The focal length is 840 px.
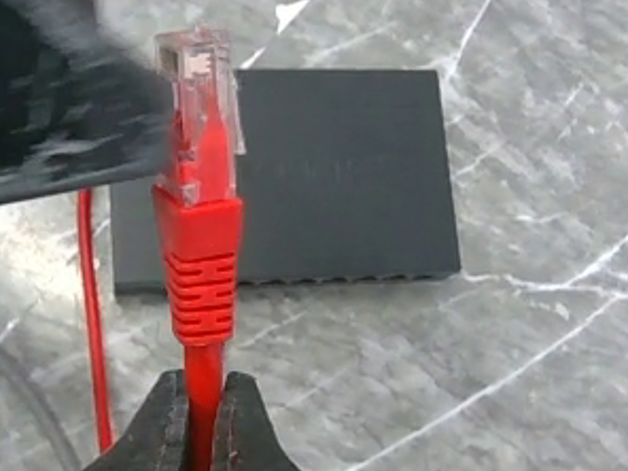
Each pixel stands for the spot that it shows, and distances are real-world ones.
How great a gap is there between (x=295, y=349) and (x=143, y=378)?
7.2 cm

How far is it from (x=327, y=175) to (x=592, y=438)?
18.3cm

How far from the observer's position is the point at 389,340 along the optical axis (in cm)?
40.2

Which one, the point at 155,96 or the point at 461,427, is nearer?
the point at 155,96

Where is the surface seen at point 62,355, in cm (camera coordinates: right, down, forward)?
(-11.3, 5.4, 36.3)

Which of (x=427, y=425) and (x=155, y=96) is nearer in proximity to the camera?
(x=155, y=96)

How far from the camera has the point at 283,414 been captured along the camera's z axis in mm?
380

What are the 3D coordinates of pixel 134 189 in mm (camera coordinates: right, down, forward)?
(-79, -20, 364)

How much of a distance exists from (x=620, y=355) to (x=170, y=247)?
14.32 inches

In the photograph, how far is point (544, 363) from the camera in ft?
1.372

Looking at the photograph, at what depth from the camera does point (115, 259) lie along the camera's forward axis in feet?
1.162

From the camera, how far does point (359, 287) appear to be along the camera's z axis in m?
0.405

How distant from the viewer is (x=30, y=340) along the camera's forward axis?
1.185 feet

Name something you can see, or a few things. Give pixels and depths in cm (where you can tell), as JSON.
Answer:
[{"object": "switch", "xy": [338, 179], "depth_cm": 38.8}, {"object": "plug", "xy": [198, 126], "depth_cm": 10.9}, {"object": "table", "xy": [603, 41], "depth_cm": 47.3}, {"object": "red cable", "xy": [196, 363]}]

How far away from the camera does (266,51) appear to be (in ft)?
1.389

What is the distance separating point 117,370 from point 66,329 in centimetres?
2.9

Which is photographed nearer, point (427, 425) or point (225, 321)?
point (225, 321)

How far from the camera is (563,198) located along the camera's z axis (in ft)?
1.455
